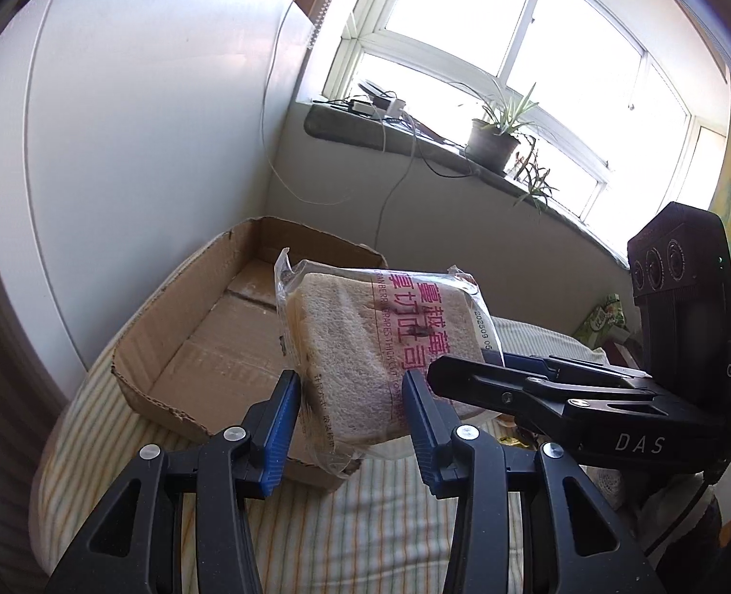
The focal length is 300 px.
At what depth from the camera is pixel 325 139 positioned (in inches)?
24.05

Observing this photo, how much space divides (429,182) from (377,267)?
420 mm

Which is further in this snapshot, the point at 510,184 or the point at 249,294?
the point at 510,184

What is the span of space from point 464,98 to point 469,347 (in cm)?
147.7

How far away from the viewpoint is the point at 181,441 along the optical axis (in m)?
0.162

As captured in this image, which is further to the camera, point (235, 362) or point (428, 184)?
point (428, 184)

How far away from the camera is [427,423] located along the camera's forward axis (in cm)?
8.3

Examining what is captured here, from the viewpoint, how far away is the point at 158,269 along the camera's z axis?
0.942ft

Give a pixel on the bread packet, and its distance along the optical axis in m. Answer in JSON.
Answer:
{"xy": [383, 346], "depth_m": 0.125}

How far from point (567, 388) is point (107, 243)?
1.050 ft

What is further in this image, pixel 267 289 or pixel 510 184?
pixel 510 184

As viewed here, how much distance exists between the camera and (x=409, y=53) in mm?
996

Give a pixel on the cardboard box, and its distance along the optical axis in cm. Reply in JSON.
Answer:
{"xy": [205, 346], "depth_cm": 23.1}

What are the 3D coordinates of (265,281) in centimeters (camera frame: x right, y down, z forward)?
(-11.4, -1.8, 32.6)

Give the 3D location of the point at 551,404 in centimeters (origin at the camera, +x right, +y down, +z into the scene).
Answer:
(6.5, 3.6, 8.2)

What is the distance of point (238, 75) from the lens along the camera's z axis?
28.7cm

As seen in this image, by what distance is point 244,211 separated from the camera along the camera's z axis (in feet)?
1.845

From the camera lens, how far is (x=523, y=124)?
60.5 cm

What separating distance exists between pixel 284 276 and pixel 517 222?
75.3 cm
